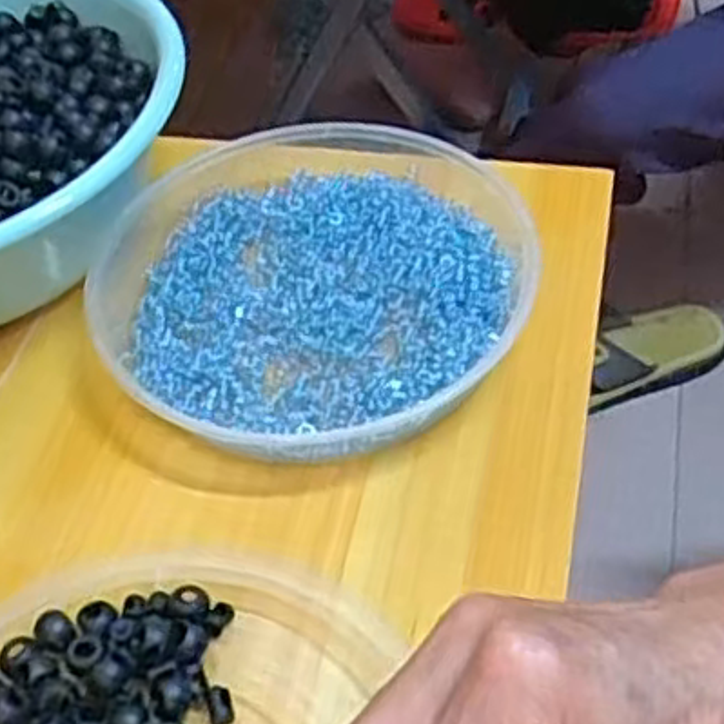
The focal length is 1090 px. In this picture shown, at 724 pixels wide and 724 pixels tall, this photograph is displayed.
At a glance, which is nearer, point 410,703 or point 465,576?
point 410,703

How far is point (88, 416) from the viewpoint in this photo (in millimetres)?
543

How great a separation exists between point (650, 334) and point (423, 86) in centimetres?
48.1

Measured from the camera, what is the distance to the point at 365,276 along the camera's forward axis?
0.574 metres

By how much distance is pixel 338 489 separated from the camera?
0.502 meters

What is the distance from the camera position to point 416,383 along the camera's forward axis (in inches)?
20.61

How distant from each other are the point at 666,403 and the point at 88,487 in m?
0.725

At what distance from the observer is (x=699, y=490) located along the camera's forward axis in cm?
106.8

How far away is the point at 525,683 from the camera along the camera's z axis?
264 mm

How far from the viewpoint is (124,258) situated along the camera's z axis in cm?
60.6

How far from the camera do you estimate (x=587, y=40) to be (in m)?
1.502

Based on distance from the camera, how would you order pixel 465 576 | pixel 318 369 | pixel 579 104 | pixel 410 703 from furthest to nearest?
pixel 579 104 > pixel 318 369 > pixel 465 576 > pixel 410 703

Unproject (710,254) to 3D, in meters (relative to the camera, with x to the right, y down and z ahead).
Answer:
(0.415, -0.129, 1.298)

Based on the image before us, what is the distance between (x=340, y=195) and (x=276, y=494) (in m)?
0.189

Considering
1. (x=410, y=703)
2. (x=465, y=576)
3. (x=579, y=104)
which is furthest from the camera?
(x=579, y=104)

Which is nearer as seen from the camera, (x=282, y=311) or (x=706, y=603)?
(x=706, y=603)

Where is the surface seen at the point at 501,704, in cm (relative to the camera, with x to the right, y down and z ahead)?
(3.3, 8.1, 26.3)

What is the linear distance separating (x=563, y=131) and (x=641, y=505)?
0.368m

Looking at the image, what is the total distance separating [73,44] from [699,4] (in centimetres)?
130.2

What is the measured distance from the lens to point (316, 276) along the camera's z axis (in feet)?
1.899

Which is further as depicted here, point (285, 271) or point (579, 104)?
point (579, 104)

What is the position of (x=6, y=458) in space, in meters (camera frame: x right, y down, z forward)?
(-0.184, 0.049, 0.561)

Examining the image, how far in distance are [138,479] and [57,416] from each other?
2.37 inches
